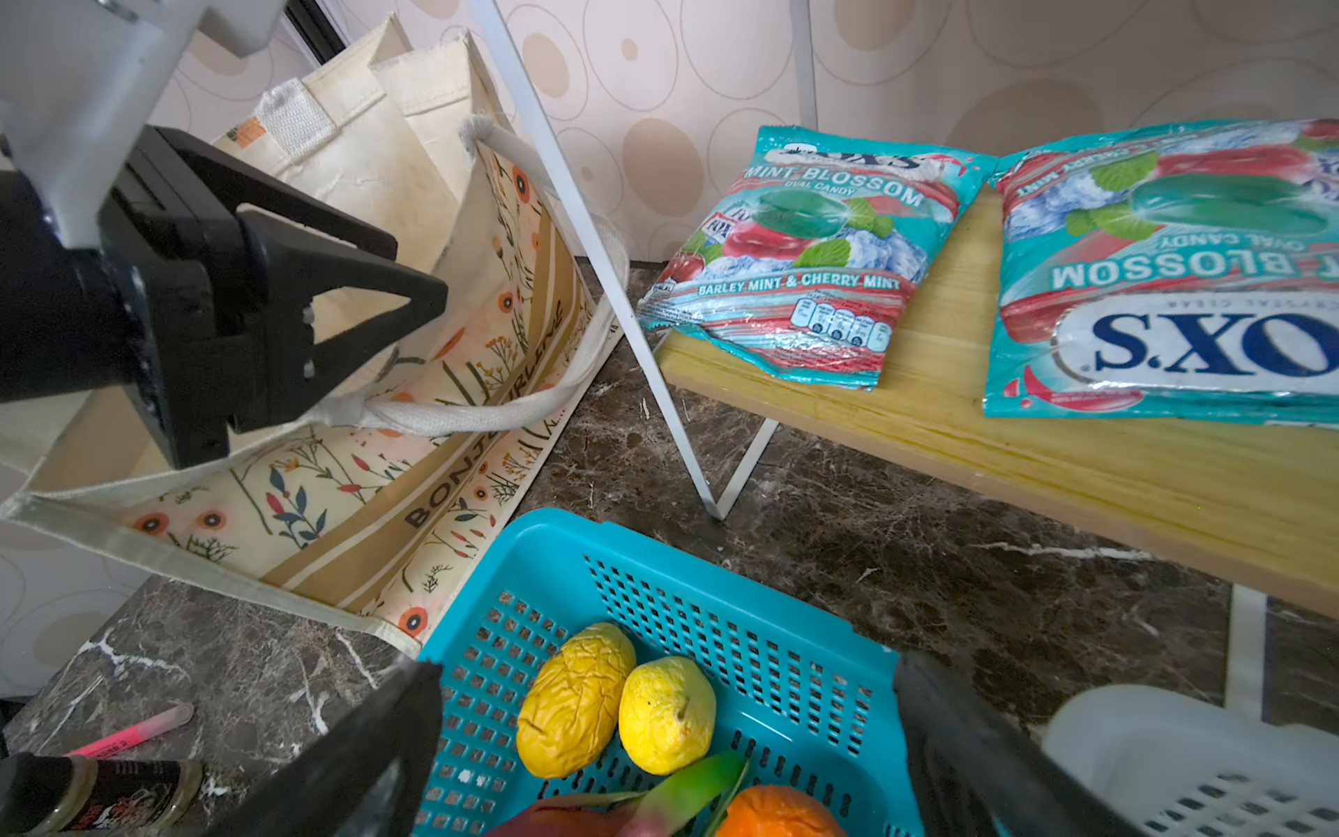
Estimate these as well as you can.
(1) How far should the jaws open to grab the lemon at x=667, y=710 (inches)? Digits only.
Solution: 2.1
(2) Which one's further back, the bag at x=1169, y=277 or the lemon at x=667, y=710?
Solution: lemon
